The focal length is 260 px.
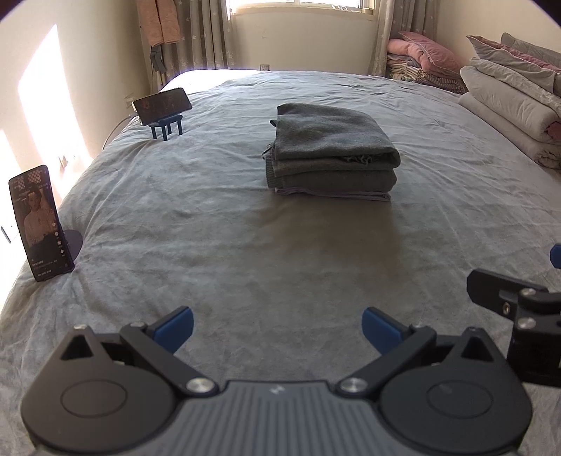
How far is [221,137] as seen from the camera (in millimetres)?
554

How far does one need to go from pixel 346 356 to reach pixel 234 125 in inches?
23.10

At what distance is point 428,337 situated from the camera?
0.251ft

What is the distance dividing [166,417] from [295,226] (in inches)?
12.46

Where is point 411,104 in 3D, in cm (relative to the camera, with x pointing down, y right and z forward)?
(-56.0, 52.8, 81.6)

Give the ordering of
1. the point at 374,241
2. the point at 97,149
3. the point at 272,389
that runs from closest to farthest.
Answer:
1. the point at 272,389
2. the point at 374,241
3. the point at 97,149

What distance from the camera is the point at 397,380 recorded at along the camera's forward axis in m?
0.06

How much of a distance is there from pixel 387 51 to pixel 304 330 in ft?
8.03

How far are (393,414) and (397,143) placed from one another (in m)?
0.63

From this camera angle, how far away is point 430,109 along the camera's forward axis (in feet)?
2.62

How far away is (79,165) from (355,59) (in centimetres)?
233.1

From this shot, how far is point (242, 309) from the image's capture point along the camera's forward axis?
27.0cm

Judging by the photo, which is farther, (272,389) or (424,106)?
(424,106)

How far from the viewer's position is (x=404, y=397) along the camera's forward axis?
0.176 ft

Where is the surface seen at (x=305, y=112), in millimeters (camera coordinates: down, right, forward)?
(-236, 52, 417)

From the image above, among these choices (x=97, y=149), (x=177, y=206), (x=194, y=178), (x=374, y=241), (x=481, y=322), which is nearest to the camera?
(x=481, y=322)

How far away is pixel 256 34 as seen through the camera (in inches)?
66.75

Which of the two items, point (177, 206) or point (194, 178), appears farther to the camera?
point (194, 178)

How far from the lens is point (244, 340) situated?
0.25m

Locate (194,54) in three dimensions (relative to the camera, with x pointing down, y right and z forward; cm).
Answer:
(-160.3, -67.8, 167.2)

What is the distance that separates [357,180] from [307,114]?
0.517 ft

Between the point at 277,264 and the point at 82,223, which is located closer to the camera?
the point at 277,264

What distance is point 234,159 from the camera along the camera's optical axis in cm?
48.2
